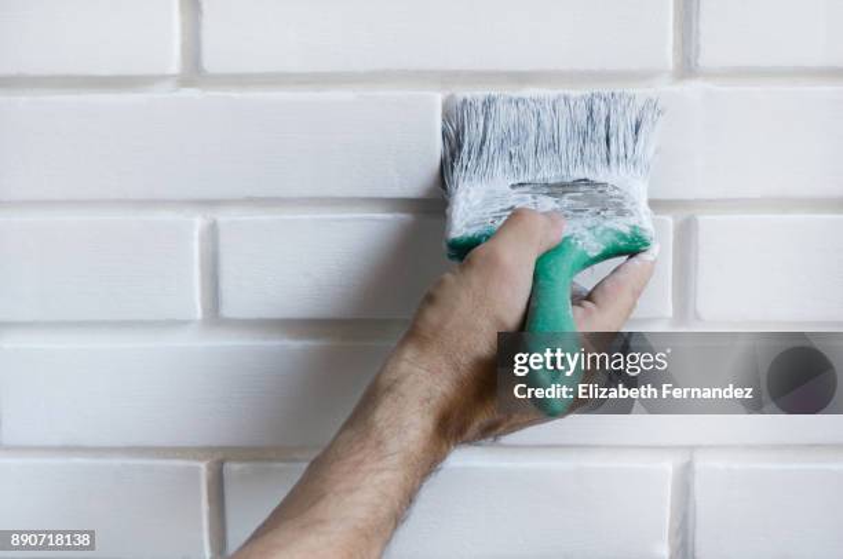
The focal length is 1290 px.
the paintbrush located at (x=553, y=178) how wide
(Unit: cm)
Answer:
10.7 centimetres.
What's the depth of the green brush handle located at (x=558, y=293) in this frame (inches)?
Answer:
25.0 inches.
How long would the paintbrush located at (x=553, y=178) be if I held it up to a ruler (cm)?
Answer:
16.7 centimetres.
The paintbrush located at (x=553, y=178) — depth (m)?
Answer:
0.689 metres.
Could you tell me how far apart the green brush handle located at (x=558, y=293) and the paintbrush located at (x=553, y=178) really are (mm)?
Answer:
82 millimetres.
